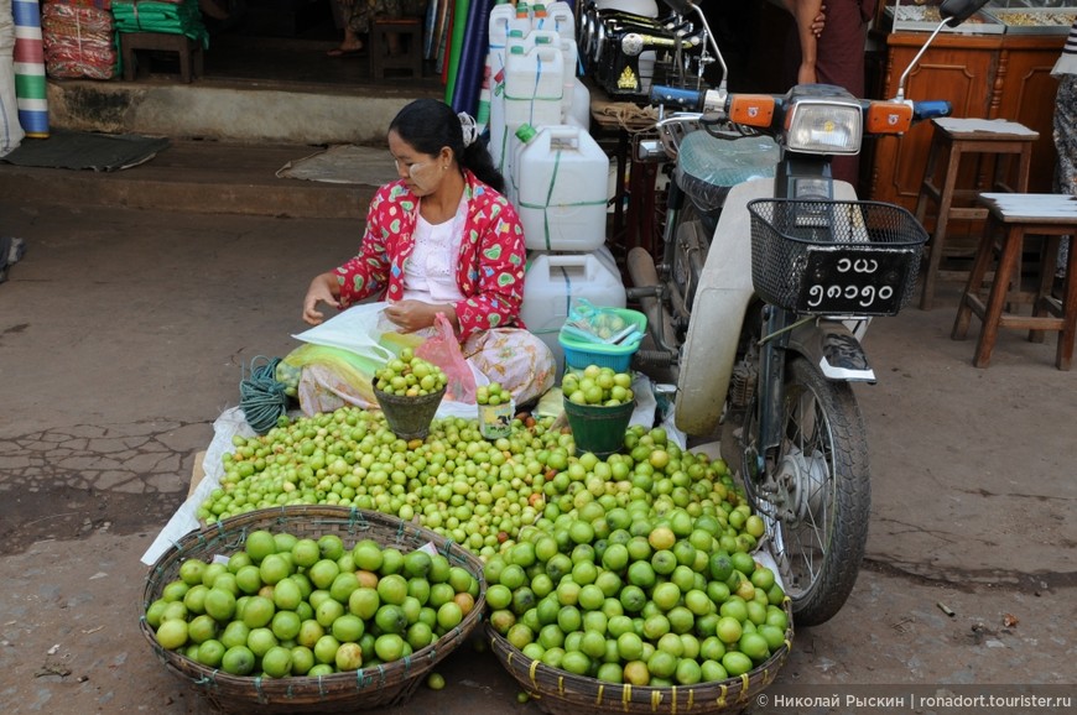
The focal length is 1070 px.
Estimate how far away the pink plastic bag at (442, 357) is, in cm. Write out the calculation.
Edges: (435, 315), (475, 403)
Physical span ≈ 35.3 cm
Apparent span = √((475 − 435)² + (403 − 315)²) = 97 px
Depth = focal length × physical span ÷ apparent span = 1070 × 35.3 ÷ 97 = 389.4 cm
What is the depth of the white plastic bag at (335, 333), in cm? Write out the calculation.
Edges: (292, 335), (381, 332)
Physical span ≈ 33.3 cm
Apparent span = √((381 − 292)² + (335 − 332)²) = 89 px
Depth = focal length × physical span ÷ apparent span = 1070 × 33.3 ÷ 89 = 400.3 cm
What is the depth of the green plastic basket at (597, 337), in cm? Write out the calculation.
Edges: (558, 337), (644, 337)
Physical span ≈ 30.5 cm
Apparent span = 644 − 558 = 86 px
Depth = focal length × physical span ÷ apparent span = 1070 × 30.5 ÷ 86 = 379.5 cm
